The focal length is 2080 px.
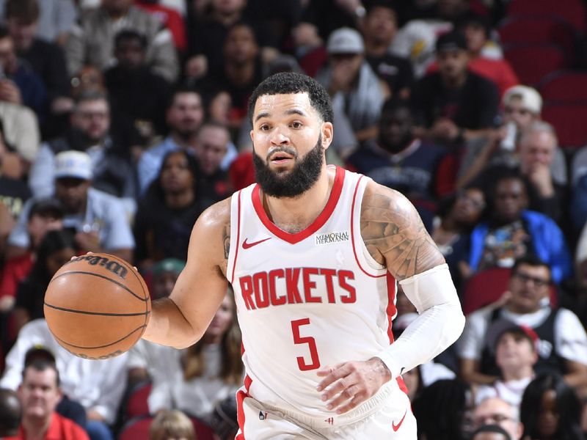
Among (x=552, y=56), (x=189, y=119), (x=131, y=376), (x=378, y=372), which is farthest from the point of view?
(x=552, y=56)

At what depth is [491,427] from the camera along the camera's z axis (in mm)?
13047

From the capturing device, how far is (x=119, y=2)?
2206 cm

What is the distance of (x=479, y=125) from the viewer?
20875mm

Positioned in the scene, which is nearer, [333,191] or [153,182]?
[333,191]

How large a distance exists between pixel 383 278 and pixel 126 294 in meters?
1.04

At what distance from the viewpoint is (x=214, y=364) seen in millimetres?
14773

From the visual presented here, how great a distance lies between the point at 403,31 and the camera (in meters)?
24.0

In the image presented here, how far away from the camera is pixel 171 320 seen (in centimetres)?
887

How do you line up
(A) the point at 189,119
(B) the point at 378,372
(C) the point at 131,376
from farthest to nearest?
(A) the point at 189,119 → (C) the point at 131,376 → (B) the point at 378,372

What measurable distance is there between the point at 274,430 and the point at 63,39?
1550 centimetres

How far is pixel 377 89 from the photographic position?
20984 mm

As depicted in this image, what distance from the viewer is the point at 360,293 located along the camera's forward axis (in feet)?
27.2

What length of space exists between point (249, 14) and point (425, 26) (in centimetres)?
206

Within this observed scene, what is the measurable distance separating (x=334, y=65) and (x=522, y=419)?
791 centimetres

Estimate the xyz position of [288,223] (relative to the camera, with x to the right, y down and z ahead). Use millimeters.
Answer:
(-20, 14, 8547)

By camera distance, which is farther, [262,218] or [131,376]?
[131,376]

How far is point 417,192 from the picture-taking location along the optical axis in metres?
18.6

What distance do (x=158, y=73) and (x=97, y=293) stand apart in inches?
529

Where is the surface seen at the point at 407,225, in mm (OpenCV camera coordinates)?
(454, 22, 8289)

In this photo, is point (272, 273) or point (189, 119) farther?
point (189, 119)

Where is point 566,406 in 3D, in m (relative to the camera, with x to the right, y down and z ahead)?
(1.79, 1.23, 13.66)

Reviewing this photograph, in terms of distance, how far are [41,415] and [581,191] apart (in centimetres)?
684
